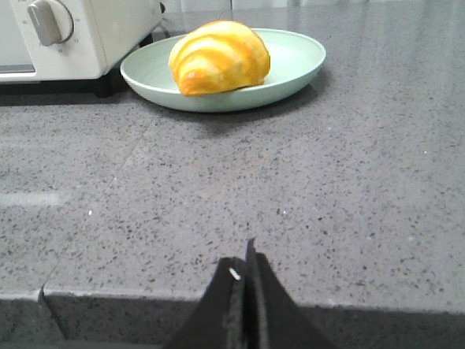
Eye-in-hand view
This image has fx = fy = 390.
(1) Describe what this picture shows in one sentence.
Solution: A dark gripper points toward a speckled gray countertop, where a yellow-orange item sits in a pale green dish beside part of a white appliance with a knob.
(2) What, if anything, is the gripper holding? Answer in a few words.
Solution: Nothing
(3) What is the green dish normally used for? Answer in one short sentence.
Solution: It is normally used for holding or serving food.
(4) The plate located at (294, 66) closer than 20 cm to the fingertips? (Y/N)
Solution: N
